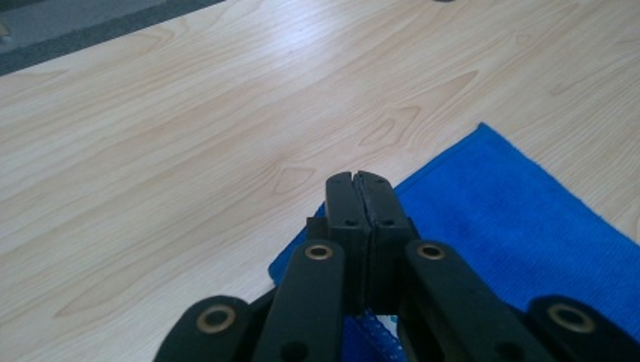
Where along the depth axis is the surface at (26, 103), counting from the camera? ~0.221 m
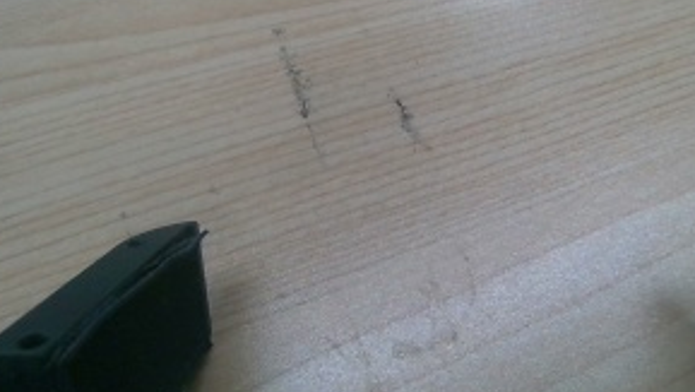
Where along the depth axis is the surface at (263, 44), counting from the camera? ~0.133 m
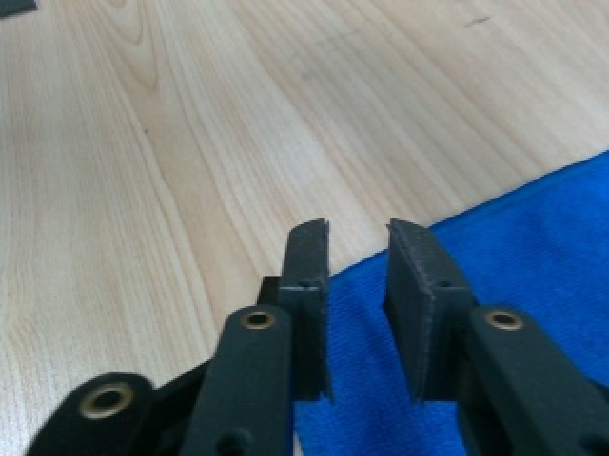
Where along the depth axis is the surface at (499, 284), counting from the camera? ~0.142 m
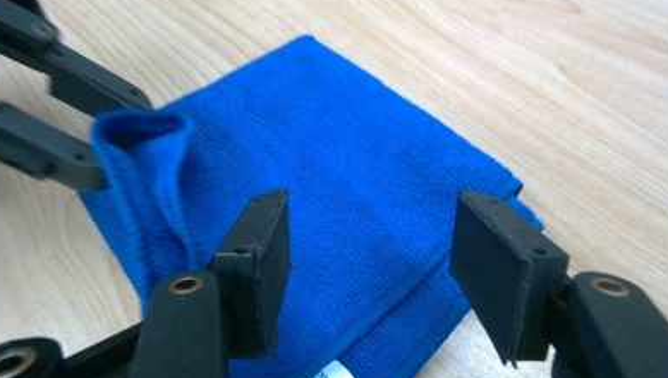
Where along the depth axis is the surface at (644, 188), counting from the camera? ~0.161 m
